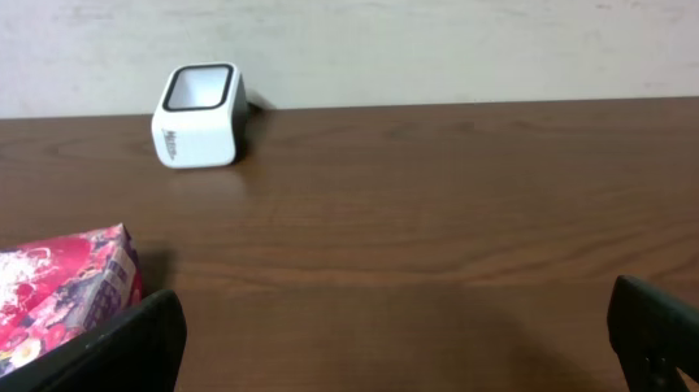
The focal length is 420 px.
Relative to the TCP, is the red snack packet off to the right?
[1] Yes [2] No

2

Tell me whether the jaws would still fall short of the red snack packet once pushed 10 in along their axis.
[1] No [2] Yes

1

